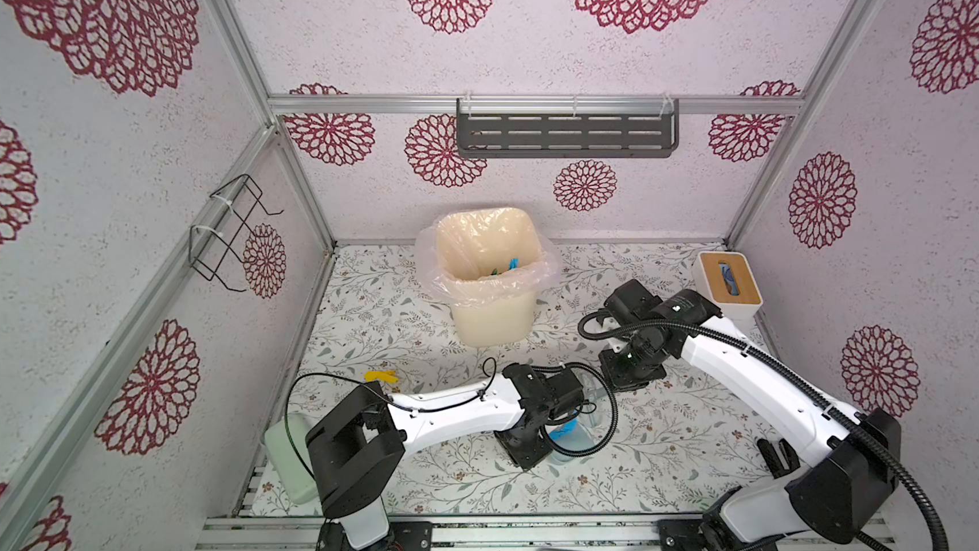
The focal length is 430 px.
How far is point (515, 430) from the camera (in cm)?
66.2
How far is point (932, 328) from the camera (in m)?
0.694
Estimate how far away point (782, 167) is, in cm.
105.4
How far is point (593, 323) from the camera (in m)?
1.066
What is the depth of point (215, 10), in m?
0.776
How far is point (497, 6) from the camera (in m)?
0.808
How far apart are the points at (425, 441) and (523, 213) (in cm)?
56.1
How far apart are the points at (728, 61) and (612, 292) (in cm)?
61.6
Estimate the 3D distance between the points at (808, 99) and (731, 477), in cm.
81.6
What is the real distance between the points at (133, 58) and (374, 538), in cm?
78.8
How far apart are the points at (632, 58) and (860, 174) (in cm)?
50.5
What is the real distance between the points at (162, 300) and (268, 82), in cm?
53.2
